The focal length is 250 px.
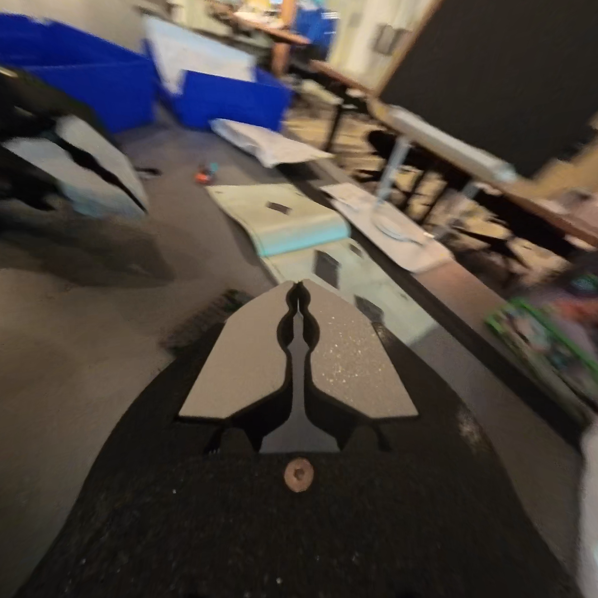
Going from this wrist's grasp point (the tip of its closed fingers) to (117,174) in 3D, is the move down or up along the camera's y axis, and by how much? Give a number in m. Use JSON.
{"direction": "up", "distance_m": 0.100}

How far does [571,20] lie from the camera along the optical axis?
11.65 inches

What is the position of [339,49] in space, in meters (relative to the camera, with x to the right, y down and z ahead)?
(0.699, -4.298, 4.314)

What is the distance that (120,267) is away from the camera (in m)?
0.274

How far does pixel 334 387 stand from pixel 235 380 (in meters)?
0.029

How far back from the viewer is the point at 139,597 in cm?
3.6

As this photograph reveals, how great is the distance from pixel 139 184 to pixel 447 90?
0.441m

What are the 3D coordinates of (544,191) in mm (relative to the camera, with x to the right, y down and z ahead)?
(313, -138, 320)

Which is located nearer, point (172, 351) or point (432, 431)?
point (432, 431)

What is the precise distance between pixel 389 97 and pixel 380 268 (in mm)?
289

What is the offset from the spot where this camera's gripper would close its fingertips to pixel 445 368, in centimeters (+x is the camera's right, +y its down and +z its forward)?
(17.9, 9.3, 16.2)

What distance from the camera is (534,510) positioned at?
224 millimetres

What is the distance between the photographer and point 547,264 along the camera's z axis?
8.242 feet

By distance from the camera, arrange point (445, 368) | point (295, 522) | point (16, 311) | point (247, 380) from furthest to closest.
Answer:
point (445, 368) > point (16, 311) > point (247, 380) > point (295, 522)

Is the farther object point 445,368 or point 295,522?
point 445,368

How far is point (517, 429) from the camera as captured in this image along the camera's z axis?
0.905 feet

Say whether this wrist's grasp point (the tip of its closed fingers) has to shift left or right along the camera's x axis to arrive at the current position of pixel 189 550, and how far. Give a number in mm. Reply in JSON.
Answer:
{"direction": "left", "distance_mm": 18}

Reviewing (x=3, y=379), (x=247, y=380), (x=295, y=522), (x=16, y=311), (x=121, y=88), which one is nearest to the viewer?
(x=295, y=522)

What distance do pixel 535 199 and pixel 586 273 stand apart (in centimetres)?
125.8

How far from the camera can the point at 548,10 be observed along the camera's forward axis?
1.006ft

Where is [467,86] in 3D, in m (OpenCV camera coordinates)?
(0.239, -0.302, 0.357)

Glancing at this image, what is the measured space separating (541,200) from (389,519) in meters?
1.716

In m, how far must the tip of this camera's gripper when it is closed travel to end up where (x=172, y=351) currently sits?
0.153

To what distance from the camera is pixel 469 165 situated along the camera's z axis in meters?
0.354

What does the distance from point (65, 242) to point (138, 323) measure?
0.461 ft

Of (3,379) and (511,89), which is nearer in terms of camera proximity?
(3,379)

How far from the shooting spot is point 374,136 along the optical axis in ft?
6.907
